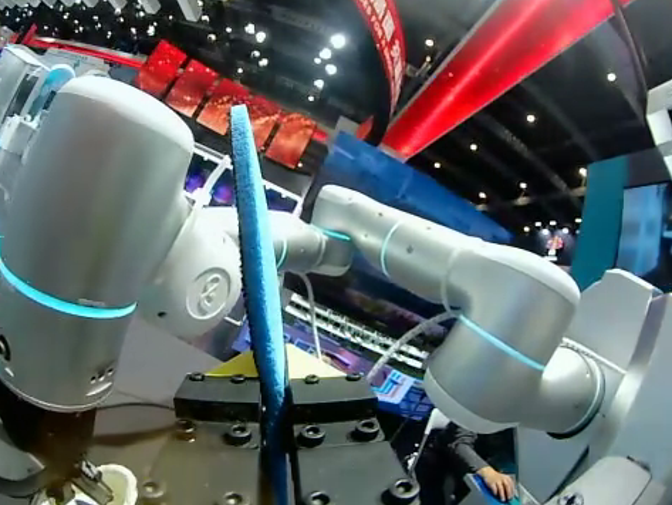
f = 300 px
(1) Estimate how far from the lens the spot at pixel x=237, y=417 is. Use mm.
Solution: 72 mm from the camera.
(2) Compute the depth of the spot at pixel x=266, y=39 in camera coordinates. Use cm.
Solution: It's roughly 460.2 cm from the lens.
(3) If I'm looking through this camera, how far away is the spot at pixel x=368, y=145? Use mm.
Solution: The spot at pixel x=368, y=145 sits about 2313 mm away.
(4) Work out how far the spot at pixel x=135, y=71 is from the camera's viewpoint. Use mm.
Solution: 5079 mm from the camera.
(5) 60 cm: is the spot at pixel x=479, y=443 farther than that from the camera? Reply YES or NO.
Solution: YES
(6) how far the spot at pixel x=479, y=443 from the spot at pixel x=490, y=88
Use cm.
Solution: ~349.5 cm
